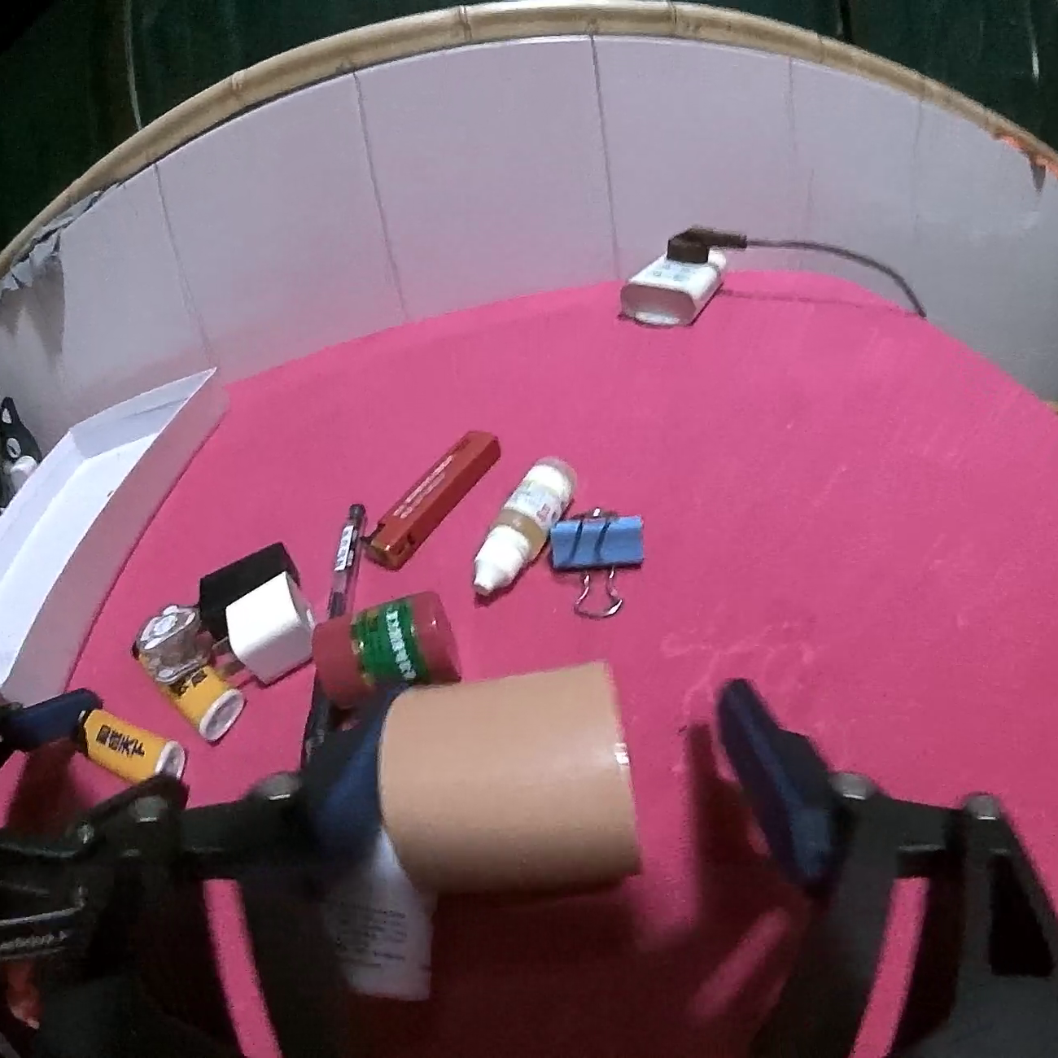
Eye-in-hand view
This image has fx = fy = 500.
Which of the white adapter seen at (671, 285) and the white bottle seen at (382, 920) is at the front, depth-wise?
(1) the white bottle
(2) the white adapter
(1) the white bottle

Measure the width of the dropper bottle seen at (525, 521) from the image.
0.019 metres

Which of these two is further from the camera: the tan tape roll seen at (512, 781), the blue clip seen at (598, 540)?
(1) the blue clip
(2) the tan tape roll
(1) the blue clip

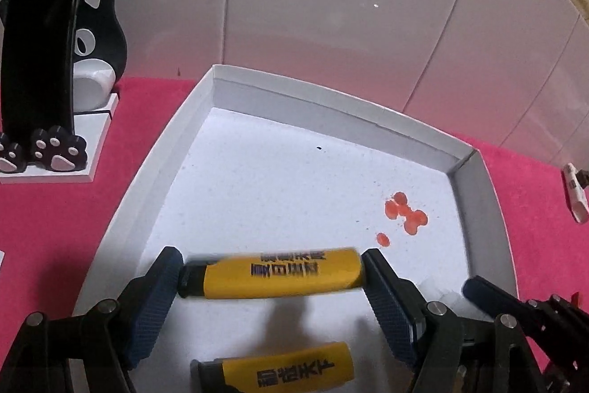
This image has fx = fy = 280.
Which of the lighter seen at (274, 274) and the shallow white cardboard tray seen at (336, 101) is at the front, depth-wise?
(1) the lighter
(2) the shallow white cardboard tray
(1) the lighter

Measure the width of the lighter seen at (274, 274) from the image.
0.018 metres

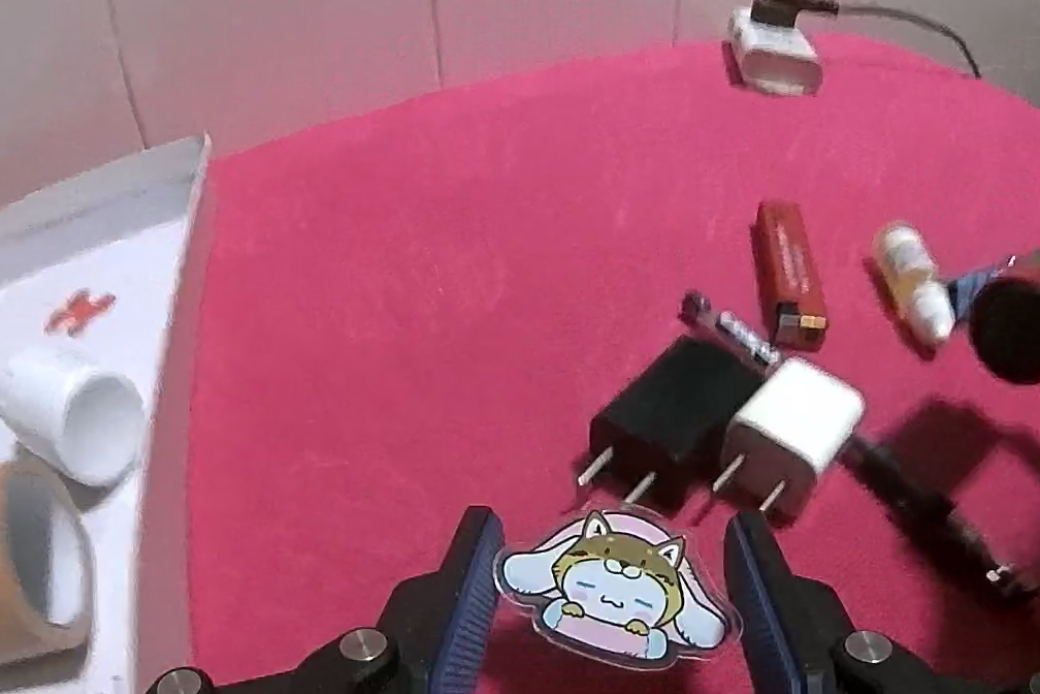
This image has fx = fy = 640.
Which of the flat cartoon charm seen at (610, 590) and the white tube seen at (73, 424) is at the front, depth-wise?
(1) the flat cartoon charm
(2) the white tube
(1) the flat cartoon charm

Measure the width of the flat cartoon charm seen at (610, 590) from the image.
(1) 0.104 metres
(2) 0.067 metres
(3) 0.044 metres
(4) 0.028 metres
(4) 0.028 metres

